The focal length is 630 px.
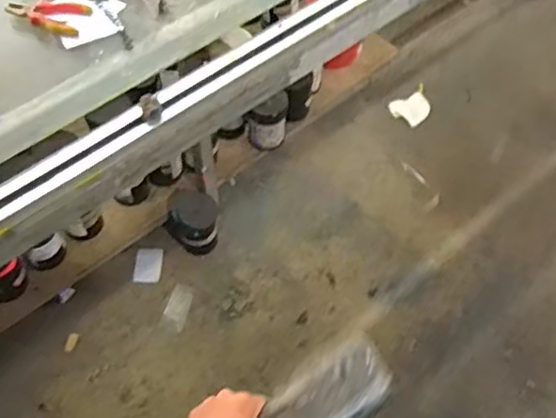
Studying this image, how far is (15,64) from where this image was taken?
101.5cm

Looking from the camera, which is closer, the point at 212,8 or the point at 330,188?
the point at 212,8

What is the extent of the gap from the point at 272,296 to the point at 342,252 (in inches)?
8.95

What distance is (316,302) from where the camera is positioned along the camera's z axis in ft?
5.199

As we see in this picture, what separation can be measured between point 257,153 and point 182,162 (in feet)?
0.722

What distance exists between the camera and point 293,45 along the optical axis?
1036 mm

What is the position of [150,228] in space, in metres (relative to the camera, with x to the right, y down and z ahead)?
(-0.322, 0.049, 1.567)

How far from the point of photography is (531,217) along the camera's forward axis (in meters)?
1.709

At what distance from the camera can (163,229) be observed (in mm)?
1645

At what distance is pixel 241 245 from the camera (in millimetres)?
1652

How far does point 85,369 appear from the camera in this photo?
144.9cm

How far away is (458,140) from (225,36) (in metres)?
0.979

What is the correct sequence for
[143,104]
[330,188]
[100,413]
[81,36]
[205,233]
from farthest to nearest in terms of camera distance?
[330,188] → [205,233] → [100,413] → [81,36] → [143,104]

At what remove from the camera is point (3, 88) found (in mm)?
986

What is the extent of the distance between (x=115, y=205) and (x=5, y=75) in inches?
22.41

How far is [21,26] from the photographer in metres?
1.065

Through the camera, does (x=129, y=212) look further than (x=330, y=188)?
No

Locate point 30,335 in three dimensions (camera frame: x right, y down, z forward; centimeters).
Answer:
(-57.2, 29.2, 142.2)

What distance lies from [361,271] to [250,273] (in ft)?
0.947

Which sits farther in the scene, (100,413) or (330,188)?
(330,188)

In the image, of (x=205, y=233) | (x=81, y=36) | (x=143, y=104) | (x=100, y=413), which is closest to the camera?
(x=143, y=104)

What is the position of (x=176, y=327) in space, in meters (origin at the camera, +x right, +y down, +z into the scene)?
(-0.251, 0.291, 1.538)

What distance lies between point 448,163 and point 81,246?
1.041 metres
